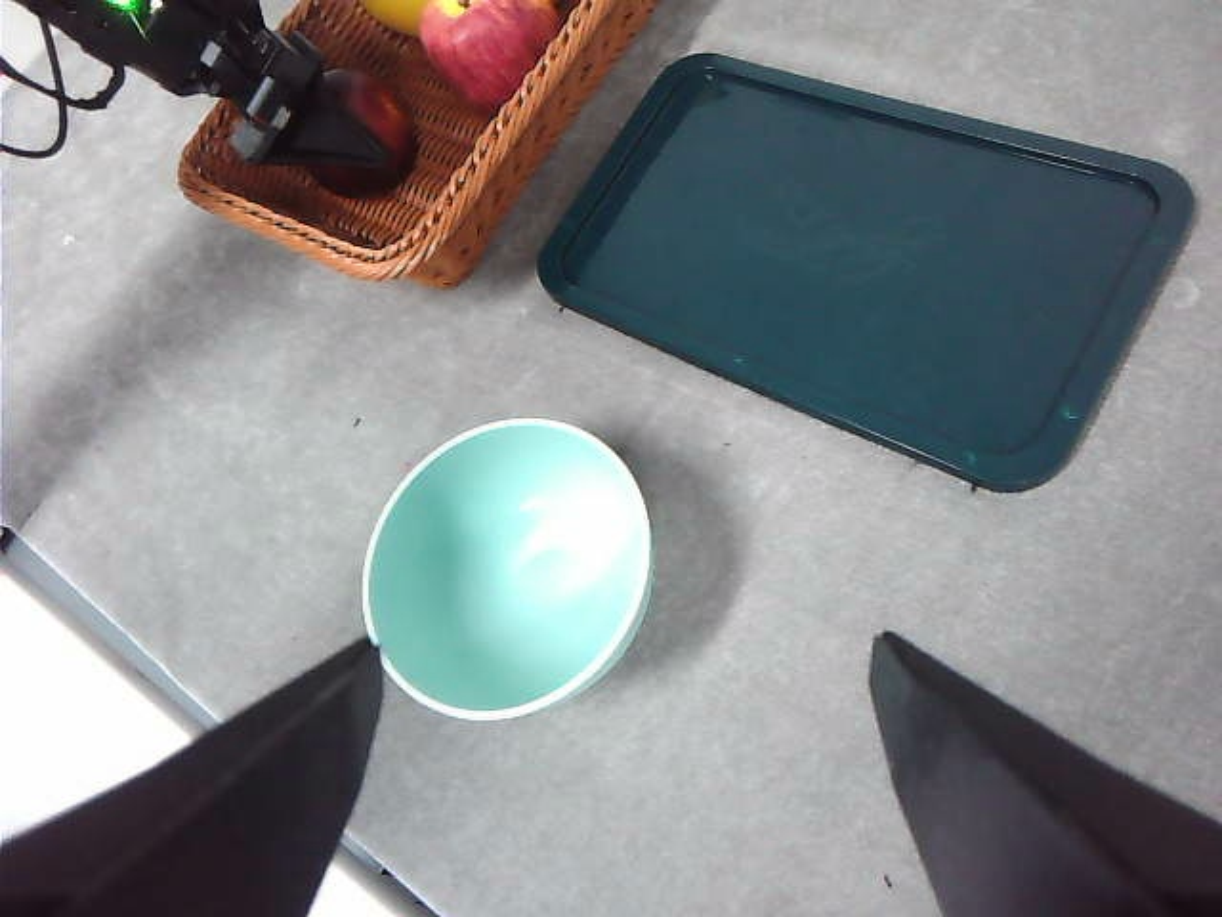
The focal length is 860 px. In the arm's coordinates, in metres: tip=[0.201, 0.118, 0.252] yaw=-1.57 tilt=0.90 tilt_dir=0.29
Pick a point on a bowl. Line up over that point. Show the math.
Bowl: pixel (508, 568)
Going straight down, the gripper lands at: (828, 812)
Gap right in the image ~ -0.131 m
Gap up in the image ~ 0.103 m
Image right, in the arm's axes = (cos(yaw), sin(yaw)) = (cos(-1.57), sin(-1.57)) = (0.001, -1.000)
Image up, in the arm's axes = (-sin(yaw), cos(yaw)) = (1.000, 0.001)
Move = gap right * image right + gap up * image up = -0.131 * (0.001, -1.000) + 0.103 * (1.000, 0.001) = (0.103, 0.131) m
New position = tip + move = (0.201, 0.118) + (0.103, 0.131) = (0.304, 0.249) m
Distance to move = sqrt(0.103**2 + 0.131**2) = 0.167 m
Lined up to begin with (within 0.02 m)? 0.167 >= 0.02, so no
